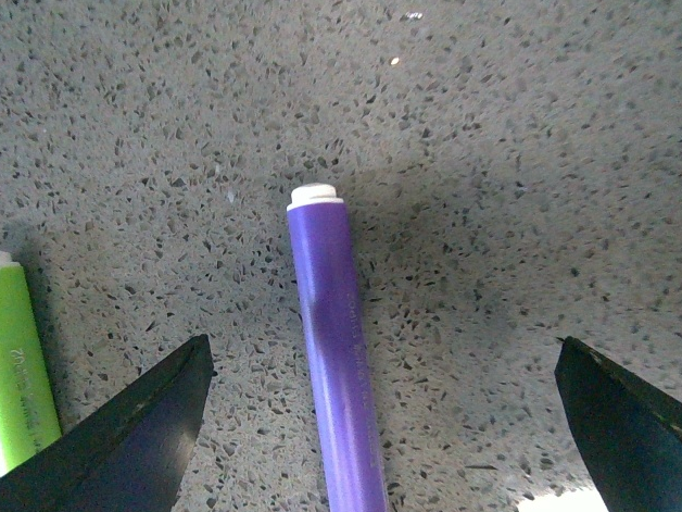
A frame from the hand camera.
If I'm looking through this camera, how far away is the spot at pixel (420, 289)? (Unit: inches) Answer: I'd estimate 4.7 in.
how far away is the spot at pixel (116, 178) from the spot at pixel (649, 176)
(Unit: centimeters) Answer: Best guess: 14.8 cm.
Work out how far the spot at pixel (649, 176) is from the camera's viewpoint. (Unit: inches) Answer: 4.5 in.
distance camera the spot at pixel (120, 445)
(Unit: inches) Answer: Roughly 2.5 in from the viewpoint.
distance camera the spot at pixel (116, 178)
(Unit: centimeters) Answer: Looks like 12.5 cm.
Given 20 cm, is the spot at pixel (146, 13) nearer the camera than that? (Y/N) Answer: Y
